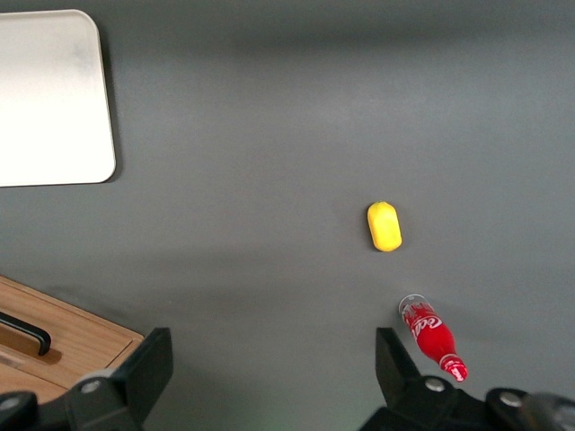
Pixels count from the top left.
Could you check if the spot at pixel (198, 248) is closer to the camera than 100 cm?
A) Yes
B) No
A
How far is the spot at pixel (281, 297) from me, looking through this camera?
A) 107.0 cm
B) 61.0 cm
B
How far is the spot at pixel (490, 269) from me, looking through this camera?
A) 59.1 cm
B) 97.9 cm
A
Distance from the spot at pixel (198, 248) to the spot at pixel (528, 46)?
A) 61.9 cm
B) 38.6 cm
A
What's the range from the camera to the spot at pixel (402, 366)?
A) 22.7 cm
B) 10.6 cm
B
What's the 3D distance the spot at pixel (281, 297) to the spot at pixel (490, 269)?
A) 36.4 cm
B) 17.2 cm
A
What's the spatial distance between the spot at pixel (402, 366) and the spot at pixel (212, 65)?
A) 26.0 cm
B) 54.8 cm
C) 37.7 cm
B
What's the range from the camera to the spot at pixel (212, 65)?
A) 97.9 cm
B) 54.6 cm
B
